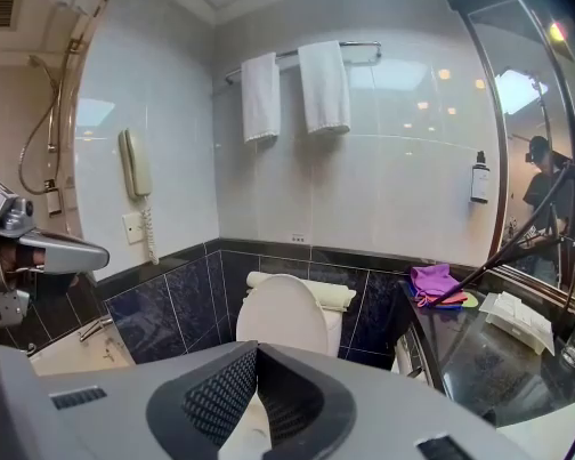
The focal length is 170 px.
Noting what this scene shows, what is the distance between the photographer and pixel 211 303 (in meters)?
0.77

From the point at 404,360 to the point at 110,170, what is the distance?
995mm

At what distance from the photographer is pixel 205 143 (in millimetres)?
703

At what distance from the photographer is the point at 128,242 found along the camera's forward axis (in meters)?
0.40

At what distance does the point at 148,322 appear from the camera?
0.44 meters

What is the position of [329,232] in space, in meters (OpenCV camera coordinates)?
(0.157, 0.007, 0.653)

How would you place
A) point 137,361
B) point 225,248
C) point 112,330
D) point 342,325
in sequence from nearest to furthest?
point 112,330 → point 137,361 → point 342,325 → point 225,248

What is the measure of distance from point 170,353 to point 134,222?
561mm

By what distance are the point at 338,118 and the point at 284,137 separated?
0.23 m

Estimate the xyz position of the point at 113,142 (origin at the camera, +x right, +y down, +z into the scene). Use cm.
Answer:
(-48.7, -28.4, 33.4)

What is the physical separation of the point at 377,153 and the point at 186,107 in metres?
0.74

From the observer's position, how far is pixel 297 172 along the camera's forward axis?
652mm

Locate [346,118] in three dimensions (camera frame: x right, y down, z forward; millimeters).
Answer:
(177, -327, 470)

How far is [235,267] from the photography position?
82.7 cm

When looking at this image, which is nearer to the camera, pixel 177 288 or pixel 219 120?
pixel 177 288

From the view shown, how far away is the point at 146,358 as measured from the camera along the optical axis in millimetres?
397

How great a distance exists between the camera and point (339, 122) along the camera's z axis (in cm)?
47.7

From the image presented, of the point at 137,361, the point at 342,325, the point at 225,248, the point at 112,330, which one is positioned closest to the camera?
the point at 112,330

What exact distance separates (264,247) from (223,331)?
0.61 meters

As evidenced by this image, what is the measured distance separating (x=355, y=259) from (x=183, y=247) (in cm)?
67.7

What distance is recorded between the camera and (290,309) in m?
0.53

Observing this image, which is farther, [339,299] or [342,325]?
[342,325]
